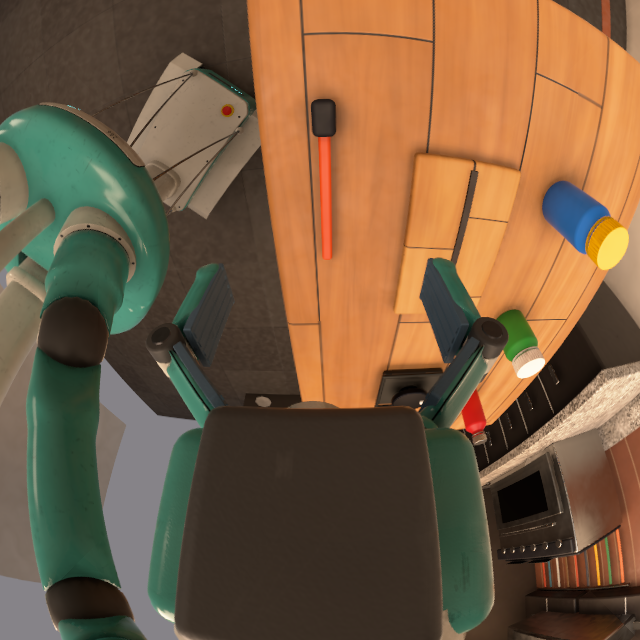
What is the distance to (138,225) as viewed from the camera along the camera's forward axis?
0.352 meters

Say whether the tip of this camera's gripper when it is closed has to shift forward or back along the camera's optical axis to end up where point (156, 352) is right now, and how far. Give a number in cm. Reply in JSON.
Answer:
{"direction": "back", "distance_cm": 4.5}

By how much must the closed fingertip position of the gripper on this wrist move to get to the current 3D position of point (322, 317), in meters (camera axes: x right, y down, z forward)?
(0.001, 0.017, 0.278)

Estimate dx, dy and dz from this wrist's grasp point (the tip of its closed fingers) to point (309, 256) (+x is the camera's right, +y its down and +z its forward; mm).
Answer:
(-15, -57, 204)

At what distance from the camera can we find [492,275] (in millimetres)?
346

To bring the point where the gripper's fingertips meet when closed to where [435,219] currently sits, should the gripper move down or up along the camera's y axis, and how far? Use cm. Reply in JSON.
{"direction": "up", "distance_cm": 9.0}

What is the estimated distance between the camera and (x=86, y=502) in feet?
0.542

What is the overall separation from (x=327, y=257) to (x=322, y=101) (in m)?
0.175

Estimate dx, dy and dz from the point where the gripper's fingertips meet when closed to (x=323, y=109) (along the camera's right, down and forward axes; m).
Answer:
(0.000, -0.161, 0.063)

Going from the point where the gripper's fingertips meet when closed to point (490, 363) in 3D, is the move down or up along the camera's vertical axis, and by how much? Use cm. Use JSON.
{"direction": "down", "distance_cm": 3.6}

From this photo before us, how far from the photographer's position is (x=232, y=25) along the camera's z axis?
0.616 metres

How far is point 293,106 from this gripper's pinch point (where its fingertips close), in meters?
0.199

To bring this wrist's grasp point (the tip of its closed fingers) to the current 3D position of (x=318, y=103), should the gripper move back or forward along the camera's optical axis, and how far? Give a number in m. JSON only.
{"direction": "forward", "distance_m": 0.059}

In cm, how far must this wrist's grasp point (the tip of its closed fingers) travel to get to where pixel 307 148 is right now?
18.6

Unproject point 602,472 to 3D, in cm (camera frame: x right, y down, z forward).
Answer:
(146.2, 78.9, 77.7)

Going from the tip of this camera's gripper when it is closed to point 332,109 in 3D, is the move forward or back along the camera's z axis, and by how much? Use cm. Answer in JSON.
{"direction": "forward", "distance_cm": 6.3}

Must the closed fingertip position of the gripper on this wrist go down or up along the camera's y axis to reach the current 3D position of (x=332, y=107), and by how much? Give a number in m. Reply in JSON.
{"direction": "up", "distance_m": 0.163}

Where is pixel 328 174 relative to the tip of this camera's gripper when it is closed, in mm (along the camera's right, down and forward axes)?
(6, -123, 119)
